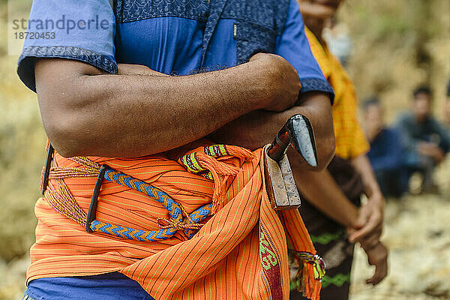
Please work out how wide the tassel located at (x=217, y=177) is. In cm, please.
3.4 centimetres or so.
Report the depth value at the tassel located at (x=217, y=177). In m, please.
Roughly 0.935 metres from the viewpoint.
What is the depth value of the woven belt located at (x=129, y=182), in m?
The camera is 0.955 metres from the woven belt located at (x=129, y=182).
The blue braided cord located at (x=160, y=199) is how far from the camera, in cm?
Around 94.8 centimetres.
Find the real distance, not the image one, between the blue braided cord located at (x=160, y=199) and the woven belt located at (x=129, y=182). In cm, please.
About 4.5 centimetres.
